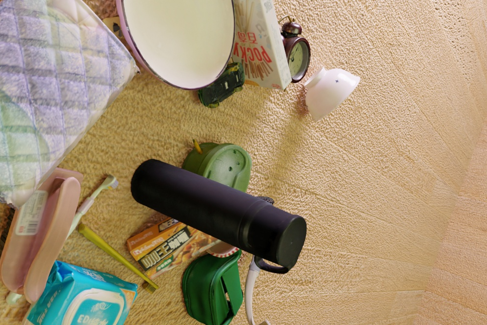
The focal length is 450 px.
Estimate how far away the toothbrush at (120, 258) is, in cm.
62.7
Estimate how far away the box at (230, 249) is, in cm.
78.2
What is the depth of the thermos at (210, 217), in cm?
56.7
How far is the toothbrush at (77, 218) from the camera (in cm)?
54.2
